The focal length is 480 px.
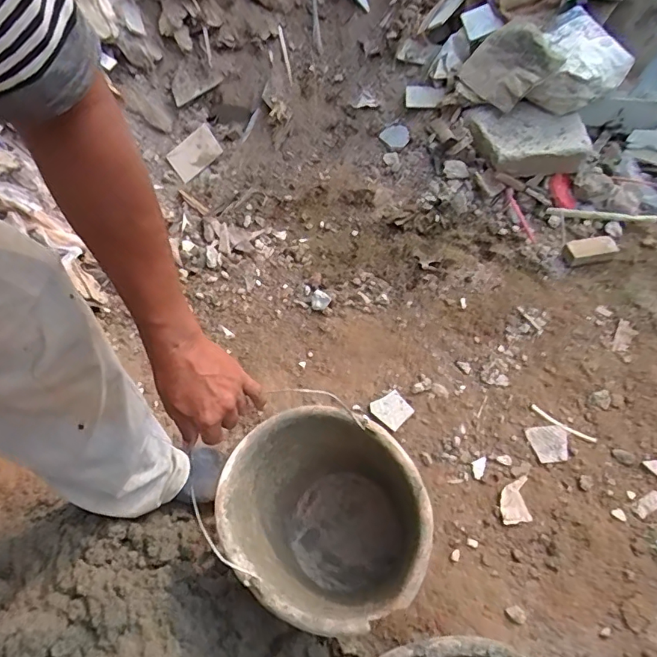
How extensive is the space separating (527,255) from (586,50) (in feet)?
1.632

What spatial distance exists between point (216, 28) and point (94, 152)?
1126 millimetres

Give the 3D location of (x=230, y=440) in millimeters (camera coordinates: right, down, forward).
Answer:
(-179, 203, 874)

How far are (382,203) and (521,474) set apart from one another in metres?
0.714

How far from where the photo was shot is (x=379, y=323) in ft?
3.402

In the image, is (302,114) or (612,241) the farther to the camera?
(302,114)

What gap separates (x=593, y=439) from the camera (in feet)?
2.970

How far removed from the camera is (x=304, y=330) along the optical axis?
101.6cm

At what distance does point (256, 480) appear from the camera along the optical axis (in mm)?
699

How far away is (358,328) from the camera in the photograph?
1.022 meters

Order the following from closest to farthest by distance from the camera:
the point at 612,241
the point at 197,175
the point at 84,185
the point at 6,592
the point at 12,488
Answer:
the point at 84,185
the point at 6,592
the point at 12,488
the point at 612,241
the point at 197,175

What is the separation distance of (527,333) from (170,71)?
1.100 m

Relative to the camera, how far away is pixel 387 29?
1.297 metres

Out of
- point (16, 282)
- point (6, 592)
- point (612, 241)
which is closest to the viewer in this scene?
point (16, 282)

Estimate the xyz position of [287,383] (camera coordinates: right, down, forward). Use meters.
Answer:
(-0.081, 0.109, 0.954)

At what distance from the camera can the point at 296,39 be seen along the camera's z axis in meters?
1.310

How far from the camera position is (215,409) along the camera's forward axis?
1.604 ft

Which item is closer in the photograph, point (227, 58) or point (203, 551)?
point (203, 551)

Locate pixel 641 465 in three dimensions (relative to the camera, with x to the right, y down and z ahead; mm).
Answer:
(571, 250, 878)

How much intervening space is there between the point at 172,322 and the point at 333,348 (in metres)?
0.549

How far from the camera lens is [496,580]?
0.746 metres

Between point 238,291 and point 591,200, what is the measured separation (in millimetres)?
864

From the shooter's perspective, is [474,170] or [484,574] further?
[474,170]
